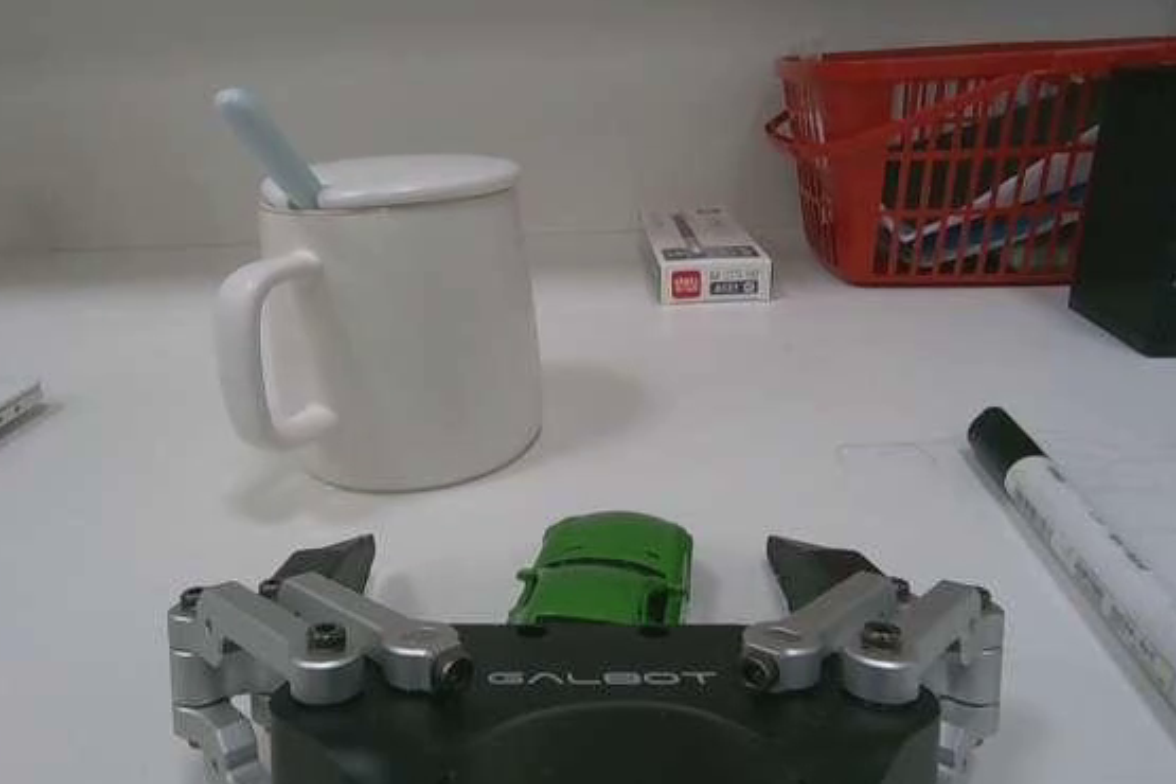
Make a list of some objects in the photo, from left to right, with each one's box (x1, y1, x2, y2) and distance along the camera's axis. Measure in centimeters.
- white mug: [216, 155, 540, 492], 24.4 cm
- green toy car: [509, 511, 693, 625], 18.4 cm

